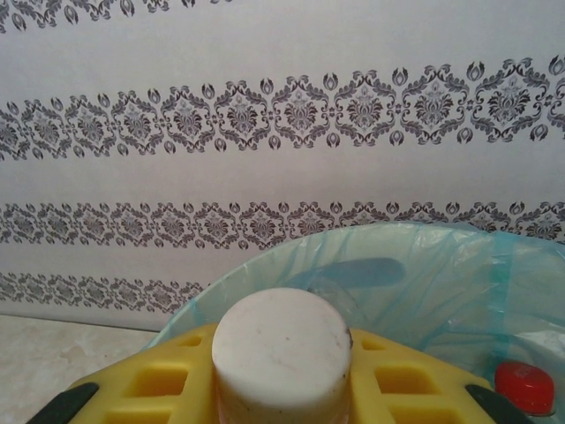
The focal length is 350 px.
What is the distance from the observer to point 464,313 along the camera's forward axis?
0.763 ft

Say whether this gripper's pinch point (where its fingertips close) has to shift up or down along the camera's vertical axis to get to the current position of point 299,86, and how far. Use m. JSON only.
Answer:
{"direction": "up", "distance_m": 0.155}

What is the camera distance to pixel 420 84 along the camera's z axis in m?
0.299

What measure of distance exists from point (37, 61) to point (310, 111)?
287mm

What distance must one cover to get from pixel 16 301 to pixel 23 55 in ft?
1.504

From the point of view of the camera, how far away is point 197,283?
495 mm

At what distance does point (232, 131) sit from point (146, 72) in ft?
0.330

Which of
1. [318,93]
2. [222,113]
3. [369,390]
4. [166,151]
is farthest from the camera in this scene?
[166,151]

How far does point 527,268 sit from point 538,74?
0.584 ft

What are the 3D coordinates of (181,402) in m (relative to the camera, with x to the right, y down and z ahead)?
(-0.017, 0.032, 0.059)

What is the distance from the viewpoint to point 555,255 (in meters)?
0.186

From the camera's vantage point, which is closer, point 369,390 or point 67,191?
point 369,390

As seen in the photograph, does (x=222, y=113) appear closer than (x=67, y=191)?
Yes

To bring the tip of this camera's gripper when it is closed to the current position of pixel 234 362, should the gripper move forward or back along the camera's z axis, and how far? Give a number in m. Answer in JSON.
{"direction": "back", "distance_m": 0.022}

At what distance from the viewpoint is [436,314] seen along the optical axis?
0.801 feet

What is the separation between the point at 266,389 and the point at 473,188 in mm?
339

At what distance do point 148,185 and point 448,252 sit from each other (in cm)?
33.6

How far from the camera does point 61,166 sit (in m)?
0.425

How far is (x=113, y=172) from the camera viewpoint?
1.362 feet

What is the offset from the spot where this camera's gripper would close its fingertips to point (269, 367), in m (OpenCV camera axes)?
(-0.003, -0.004, -0.023)

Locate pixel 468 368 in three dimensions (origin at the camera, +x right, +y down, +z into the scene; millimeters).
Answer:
(135, 111, 249)

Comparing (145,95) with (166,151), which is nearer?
(145,95)

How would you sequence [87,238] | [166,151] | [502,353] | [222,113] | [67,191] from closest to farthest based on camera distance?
[502,353] → [222,113] → [166,151] → [67,191] → [87,238]

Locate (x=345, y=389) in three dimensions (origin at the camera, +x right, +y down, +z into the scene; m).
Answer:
(0.013, 0.036, 0.072)

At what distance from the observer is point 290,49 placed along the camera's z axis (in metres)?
0.303

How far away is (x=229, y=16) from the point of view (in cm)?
29.8

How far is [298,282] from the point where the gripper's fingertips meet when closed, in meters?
0.146
